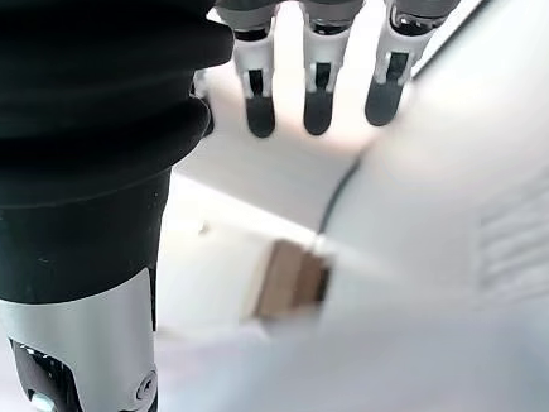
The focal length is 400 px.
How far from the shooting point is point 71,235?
0.075 metres

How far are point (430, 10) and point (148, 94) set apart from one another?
3.59 inches

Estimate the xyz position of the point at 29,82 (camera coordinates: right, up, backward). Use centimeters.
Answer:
(-3.1, 1.6, -5.1)

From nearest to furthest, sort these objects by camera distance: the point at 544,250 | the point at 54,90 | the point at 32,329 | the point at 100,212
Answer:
the point at 54,90
the point at 100,212
the point at 32,329
the point at 544,250

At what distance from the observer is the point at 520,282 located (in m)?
0.963

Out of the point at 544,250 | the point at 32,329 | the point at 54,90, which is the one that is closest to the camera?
the point at 54,90

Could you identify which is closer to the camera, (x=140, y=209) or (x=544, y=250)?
(x=140, y=209)

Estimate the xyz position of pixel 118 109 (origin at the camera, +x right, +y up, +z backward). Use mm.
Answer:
(-24, 15, -61)

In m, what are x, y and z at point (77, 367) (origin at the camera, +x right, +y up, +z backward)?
(-0.051, -0.042, -0.099)

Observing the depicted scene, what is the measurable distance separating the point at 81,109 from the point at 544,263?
109.0cm

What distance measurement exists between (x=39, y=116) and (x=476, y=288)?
1.208 meters

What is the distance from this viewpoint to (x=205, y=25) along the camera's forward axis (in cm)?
6.6

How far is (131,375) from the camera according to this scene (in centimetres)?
16.8

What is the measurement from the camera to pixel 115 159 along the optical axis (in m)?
0.063

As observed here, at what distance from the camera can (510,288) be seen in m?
0.980

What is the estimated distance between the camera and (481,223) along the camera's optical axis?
1181 mm

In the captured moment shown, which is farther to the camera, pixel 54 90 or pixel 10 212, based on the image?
pixel 10 212

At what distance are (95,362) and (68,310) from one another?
0.019 metres

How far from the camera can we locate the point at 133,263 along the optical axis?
0.086m

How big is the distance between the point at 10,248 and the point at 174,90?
0.052 m

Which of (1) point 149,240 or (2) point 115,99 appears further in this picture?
(1) point 149,240

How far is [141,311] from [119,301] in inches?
0.41

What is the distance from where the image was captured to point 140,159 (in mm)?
65
